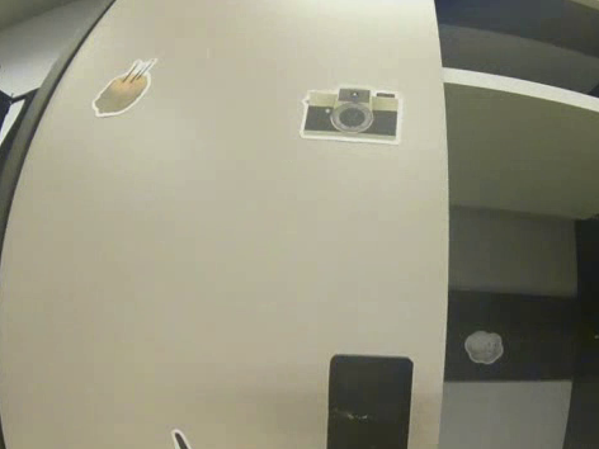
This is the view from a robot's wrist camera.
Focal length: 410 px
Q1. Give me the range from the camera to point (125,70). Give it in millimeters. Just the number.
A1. 238

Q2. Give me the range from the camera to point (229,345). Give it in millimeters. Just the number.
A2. 176

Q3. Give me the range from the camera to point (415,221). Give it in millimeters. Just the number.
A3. 183

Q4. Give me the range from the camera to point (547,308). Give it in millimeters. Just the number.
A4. 432

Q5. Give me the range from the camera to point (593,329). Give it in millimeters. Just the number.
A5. 376

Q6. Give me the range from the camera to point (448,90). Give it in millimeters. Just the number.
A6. 239

